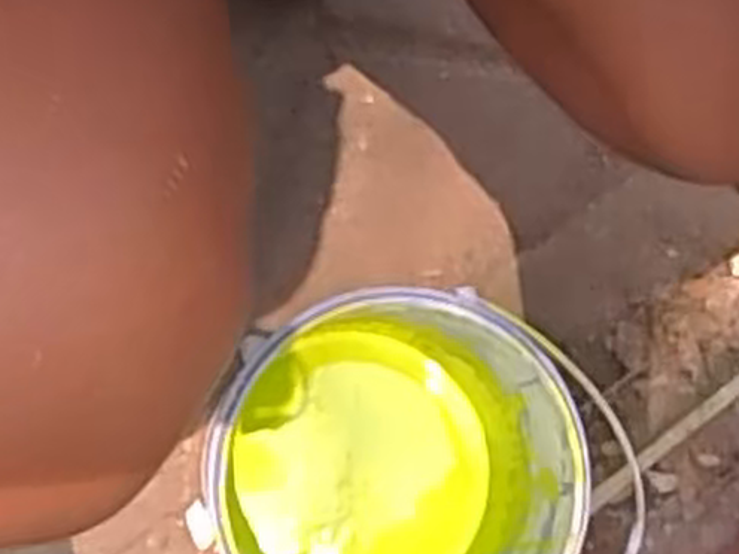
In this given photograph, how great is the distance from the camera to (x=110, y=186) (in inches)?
10.31

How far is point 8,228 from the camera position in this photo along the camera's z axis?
25.1 centimetres

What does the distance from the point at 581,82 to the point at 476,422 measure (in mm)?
279

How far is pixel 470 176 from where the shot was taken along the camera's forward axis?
790 mm

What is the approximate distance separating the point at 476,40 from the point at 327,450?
0.290 m

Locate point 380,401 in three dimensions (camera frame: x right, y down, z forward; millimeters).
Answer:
(7, 80, 765)

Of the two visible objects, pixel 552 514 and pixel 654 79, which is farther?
pixel 552 514

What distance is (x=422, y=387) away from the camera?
76.6 centimetres

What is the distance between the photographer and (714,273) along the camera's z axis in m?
0.788

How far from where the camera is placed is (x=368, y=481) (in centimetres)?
75.0

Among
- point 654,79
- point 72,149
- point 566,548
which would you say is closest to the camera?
point 72,149

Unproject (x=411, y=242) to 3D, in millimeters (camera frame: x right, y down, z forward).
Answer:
(27, -23, 780)

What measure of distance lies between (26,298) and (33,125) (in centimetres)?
3.8

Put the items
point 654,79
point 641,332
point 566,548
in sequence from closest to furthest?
point 654,79 < point 566,548 < point 641,332

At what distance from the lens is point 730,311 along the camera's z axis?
0.786 meters

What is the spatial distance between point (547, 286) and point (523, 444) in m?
0.147

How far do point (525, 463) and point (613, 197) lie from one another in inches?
8.13

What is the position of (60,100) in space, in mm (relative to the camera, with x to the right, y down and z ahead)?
(-69, -39, 262)

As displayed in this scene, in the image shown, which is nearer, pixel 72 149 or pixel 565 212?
pixel 72 149

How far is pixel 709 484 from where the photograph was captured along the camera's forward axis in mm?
760

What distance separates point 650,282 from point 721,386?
0.080m

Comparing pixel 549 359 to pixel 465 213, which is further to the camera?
pixel 465 213

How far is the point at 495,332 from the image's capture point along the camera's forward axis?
0.583m
